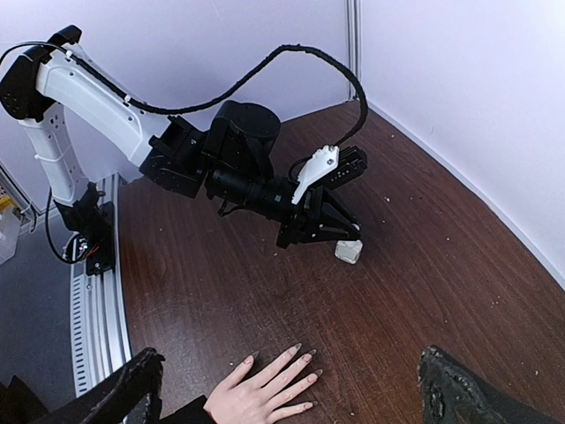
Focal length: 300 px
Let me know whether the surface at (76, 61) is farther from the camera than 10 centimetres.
Yes
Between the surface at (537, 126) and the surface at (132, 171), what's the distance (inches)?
35.8
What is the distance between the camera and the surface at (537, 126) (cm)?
37.1
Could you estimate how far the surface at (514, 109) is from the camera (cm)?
40.3
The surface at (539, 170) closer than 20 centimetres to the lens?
No
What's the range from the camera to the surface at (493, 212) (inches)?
19.6
